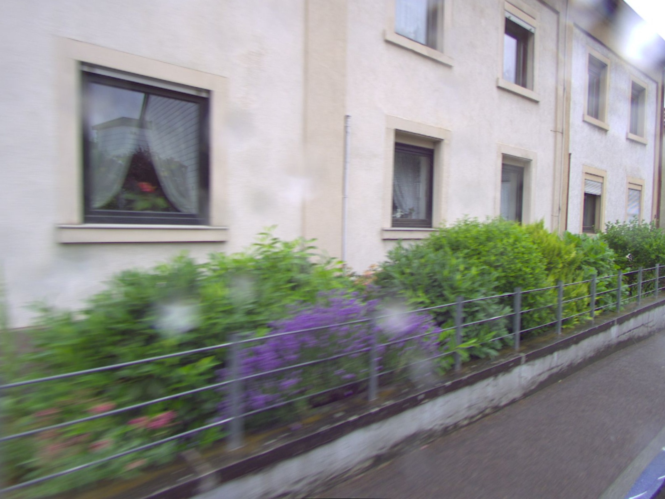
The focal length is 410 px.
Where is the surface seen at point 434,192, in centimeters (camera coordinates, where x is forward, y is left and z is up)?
(655, -163, 87)

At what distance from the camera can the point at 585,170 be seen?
9331mm

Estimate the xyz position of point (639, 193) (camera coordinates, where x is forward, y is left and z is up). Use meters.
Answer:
(11.47, -8.73, 1.54)

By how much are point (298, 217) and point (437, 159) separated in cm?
277

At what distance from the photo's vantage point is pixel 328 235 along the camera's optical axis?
17.1 feet

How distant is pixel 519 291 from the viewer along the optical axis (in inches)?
162

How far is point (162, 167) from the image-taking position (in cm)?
429

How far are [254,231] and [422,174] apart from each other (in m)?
3.41

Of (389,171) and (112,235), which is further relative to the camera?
(389,171)

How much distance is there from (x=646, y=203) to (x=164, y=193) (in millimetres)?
13187

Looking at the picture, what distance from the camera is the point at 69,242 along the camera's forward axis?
11.9ft

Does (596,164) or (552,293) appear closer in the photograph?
(552,293)

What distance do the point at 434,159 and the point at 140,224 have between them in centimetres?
450

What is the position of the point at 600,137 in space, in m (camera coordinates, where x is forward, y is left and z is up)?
(9.82, -6.52, 2.62)

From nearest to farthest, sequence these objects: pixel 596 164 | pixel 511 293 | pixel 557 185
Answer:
1. pixel 511 293
2. pixel 557 185
3. pixel 596 164

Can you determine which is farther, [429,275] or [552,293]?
[552,293]

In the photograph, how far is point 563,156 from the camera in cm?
862

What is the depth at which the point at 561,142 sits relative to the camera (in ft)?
27.9

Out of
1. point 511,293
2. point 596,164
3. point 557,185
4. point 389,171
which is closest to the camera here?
point 511,293

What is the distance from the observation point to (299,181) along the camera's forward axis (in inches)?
196

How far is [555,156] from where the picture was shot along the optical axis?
27.9 ft

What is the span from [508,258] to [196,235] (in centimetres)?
321

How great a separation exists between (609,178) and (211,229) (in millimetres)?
10114
